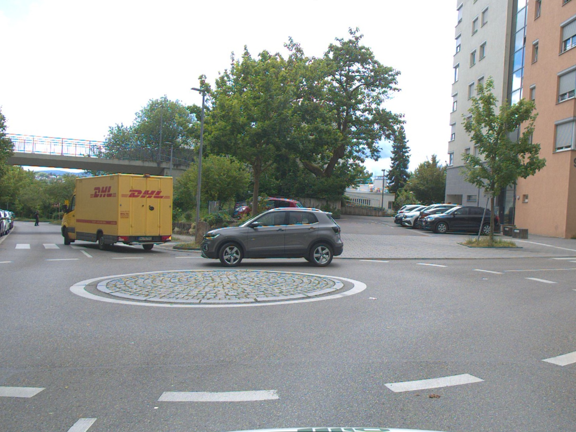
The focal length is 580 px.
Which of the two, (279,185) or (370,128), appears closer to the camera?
(279,185)

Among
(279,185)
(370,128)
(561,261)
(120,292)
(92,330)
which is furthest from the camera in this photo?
(370,128)

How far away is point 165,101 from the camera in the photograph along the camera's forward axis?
57991mm

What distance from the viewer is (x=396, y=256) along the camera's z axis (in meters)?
19.2

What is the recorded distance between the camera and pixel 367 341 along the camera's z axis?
6809 millimetres

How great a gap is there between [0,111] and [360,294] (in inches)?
881

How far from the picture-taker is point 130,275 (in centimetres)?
1371

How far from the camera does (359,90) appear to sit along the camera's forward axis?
56.5 m

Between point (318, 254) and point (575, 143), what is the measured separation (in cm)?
2192

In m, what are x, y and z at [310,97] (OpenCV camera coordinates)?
(1.08, -5.53, 28.30)

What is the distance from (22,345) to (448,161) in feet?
199

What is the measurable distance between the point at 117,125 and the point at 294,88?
3036 cm

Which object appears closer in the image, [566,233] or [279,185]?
[566,233]

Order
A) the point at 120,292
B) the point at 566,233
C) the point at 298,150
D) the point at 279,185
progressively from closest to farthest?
the point at 120,292
the point at 298,150
the point at 566,233
the point at 279,185

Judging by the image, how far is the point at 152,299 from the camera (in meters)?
9.88

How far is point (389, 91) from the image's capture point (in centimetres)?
5212

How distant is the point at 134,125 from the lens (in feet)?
192

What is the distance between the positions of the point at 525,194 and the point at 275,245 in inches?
1067

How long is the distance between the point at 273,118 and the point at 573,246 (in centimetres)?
1550

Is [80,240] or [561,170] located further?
[561,170]

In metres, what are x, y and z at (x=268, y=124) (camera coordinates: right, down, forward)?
(-0.84, -3.84, 25.55)

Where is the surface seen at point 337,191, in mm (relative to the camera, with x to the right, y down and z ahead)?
(4390, -2071, 51097)

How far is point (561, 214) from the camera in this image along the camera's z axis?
32399mm
